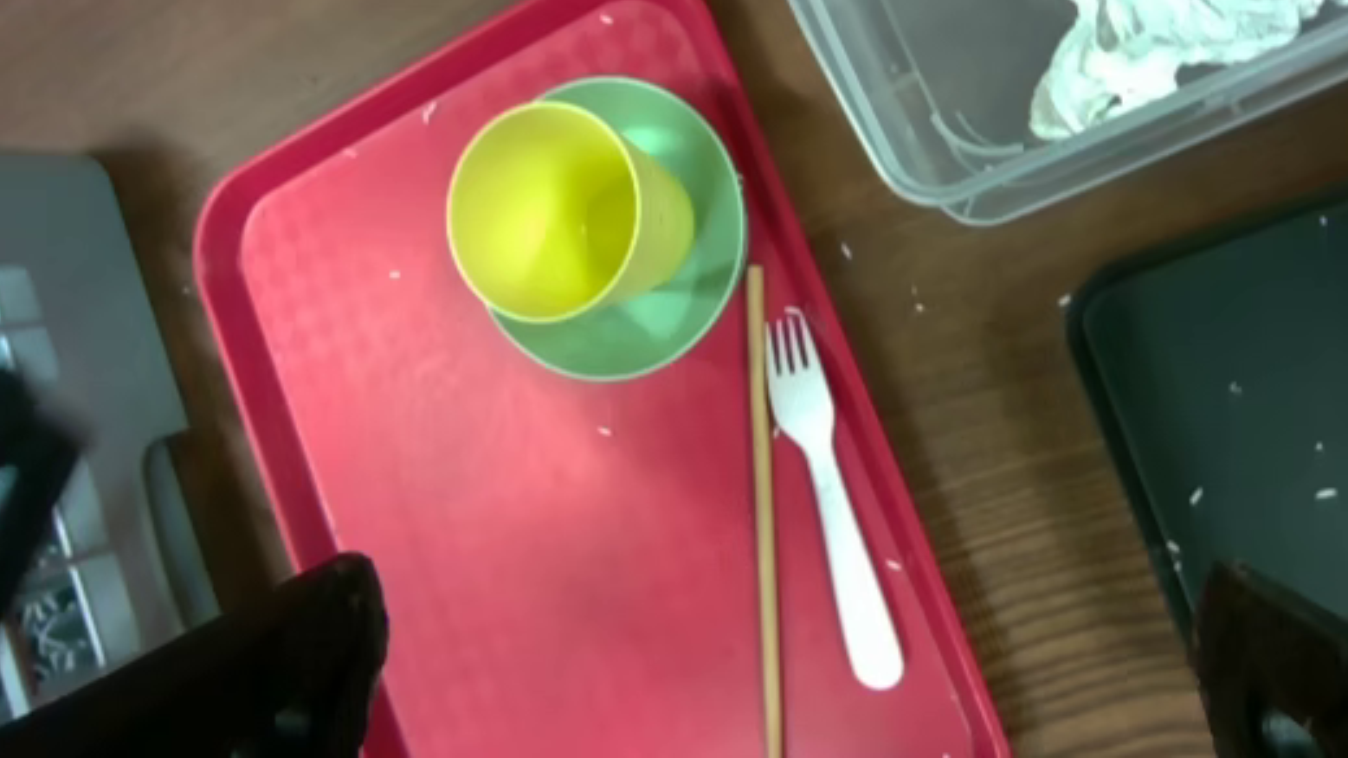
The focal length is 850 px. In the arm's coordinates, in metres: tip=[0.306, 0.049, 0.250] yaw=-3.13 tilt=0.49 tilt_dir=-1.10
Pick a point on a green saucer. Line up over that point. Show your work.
Green saucer: pixel (629, 338)
Where the gripper would land: (935, 378)
Gap right in the image ≈ -0.119 m
Gap up in the image ≈ 0.016 m
Image right, in the arm's axes = (cos(yaw), sin(yaw)) = (cos(-3.13), sin(-3.13)) = (-1.000, -0.012)
Image up, in the arm's axes = (-sin(yaw), cos(yaw)) = (0.012, -1.000)
Move = gap right * image right + gap up * image up = -0.119 * (-1.000, -0.012) + 0.016 * (0.012, -1.000) = (0.119, -0.015) m
Target = tip + move = (0.306, 0.049) + (0.119, -0.015) = (0.425, 0.034) m
Length of the move = sqrt(0.119^2 + (-0.015)^2) = 0.120 m
Already lined up (within 0.02 m)? 0.120 >= 0.02, so no
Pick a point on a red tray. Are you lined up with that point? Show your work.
Red tray: pixel (554, 536)
Where the gripper would land: (935, 378)
Gap right in the image ≈ -0.175 m
Gap up in the image ≈ -0.078 m
Image right, in the arm's axes = (cos(yaw), sin(yaw)) = (cos(-3.13), sin(-3.13)) = (-1.000, -0.012)
Image up, in the arm's axes = (-sin(yaw), cos(yaw)) = (0.012, -1.000)
Move = gap right * image right + gap up * image up = -0.175 * (-1.000, -0.012) + (-0.078) * (0.012, -1.000) = (0.174, 0.080) m
Target = tip + move = (0.306, 0.049) + (0.174, 0.080) = (0.480, 0.129) m
Length of the move = sqrt(0.174^2 + 0.080^2) = 0.192 m
Lined up (within 0.02 m)? 0.192 >= 0.02, so no
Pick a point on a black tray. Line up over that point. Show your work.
Black tray: pixel (1229, 328)
Where the gripper would land: (935, 378)
Gap right in the image ≈ 0.111 m
Gap up in the image ≈ 0.022 m
Image right, in the arm's axes = (cos(yaw), sin(yaw)) = (cos(-3.13), sin(-3.13)) = (-1.000, -0.012)
Image up, in the arm's axes = (-sin(yaw), cos(yaw)) = (0.012, -1.000)
Move = gap right * image right + gap up * image up = 0.111 * (-1.000, -0.012) + 0.022 * (0.012, -1.000) = (-0.111, -0.023) m
Target = tip + move = (0.306, 0.049) + (-0.111, -0.023) = (0.195, 0.026) m
Length of the move = sqrt((-0.111)^2 + (-0.023)^2) = 0.113 m
Already lined up (within 0.02 m)? 0.113 >= 0.02, so no
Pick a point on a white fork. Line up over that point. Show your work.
White fork: pixel (803, 408)
Where the gripper would land: (935, 378)
Gap right in the image ≈ -0.054 m
Gap up in the image ≈ -0.013 m
Image right, in the arm's axes = (cos(yaw), sin(yaw)) = (cos(-3.13), sin(-3.13)) = (-1.000, -0.012)
Image up, in the arm's axes = (-sin(yaw), cos(yaw)) = (0.012, -1.000)
Move = gap right * image right + gap up * image up = -0.054 * (-1.000, -0.012) + (-0.013) * (0.012, -1.000) = (0.054, 0.014) m
Target = tip + move = (0.306, 0.049) + (0.054, 0.014) = (0.360, 0.063) m
Length of the move = sqrt(0.054^2 + 0.014^2) = 0.056 m
Already lined up (within 0.02 m)? 0.056 >= 0.02, so no
